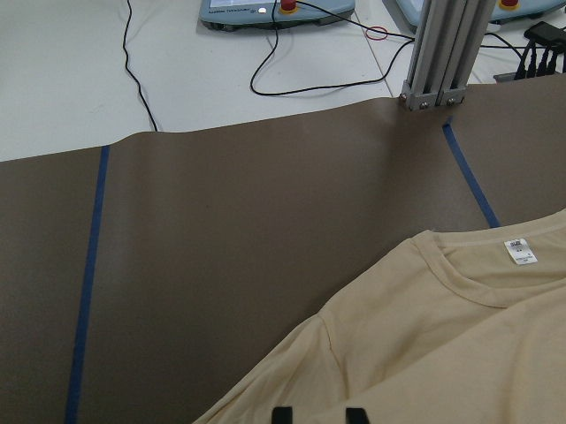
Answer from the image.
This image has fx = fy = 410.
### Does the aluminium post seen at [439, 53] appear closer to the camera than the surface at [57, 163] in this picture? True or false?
True.

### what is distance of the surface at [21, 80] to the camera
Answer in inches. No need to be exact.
30in.

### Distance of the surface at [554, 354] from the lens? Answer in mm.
326mm.

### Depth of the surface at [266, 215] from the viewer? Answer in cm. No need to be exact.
42cm.

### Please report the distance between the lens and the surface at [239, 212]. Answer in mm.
428mm.

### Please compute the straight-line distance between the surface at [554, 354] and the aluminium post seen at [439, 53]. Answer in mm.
300mm.

